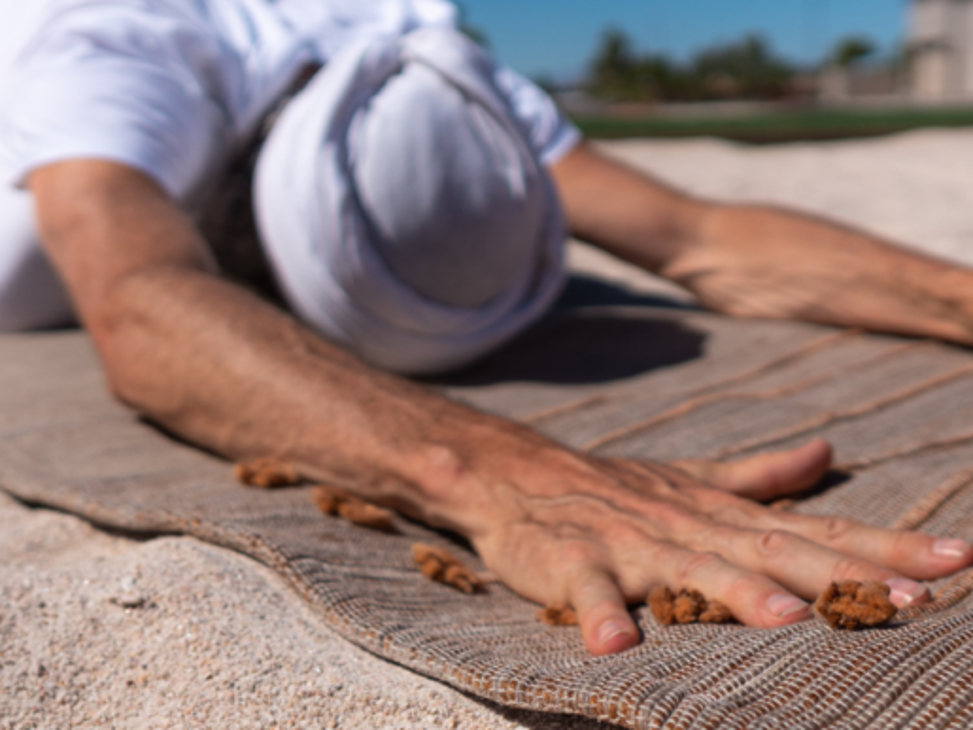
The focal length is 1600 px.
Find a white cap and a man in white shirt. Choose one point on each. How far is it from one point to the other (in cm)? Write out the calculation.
White cap: pixel (409, 205), depth ≈ 119.4 cm
Man in white shirt: pixel (373, 243), depth ≈ 119.4 cm
Offset in the image plane ≈ 3.9 cm
Depth offset = 119.4 − 119.4 = 0.0 cm
Total distance = √(offset in the image plane² + depth offset²) = √(3.9² + 0.0²) = 3.9 cm
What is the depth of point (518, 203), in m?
1.25
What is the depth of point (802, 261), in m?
1.42
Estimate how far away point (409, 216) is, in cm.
119.5
